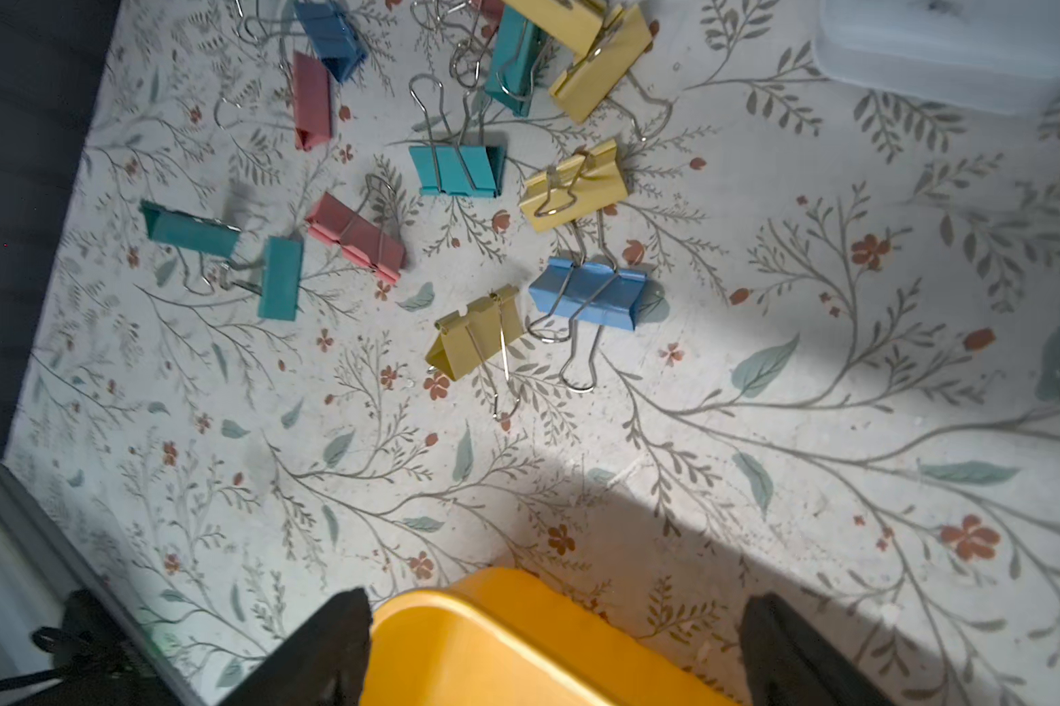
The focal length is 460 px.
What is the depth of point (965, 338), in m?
0.172
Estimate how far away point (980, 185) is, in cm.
17.2
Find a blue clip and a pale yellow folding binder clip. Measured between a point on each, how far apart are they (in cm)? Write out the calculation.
Blue clip: at (332, 37), depth ~ 29.1 cm
Pale yellow folding binder clip: at (577, 187), depth ~ 22.1 cm
Gap in the image plane ~ 19.0 cm
Depth gap = 29.1 - 22.1 = 7.0 cm
Straight-line distance = sqrt(gap in the image plane**2 + depth gap**2) = sqrt(19.0**2 + 7.0**2) = 20.2 cm
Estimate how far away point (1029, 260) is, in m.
0.166
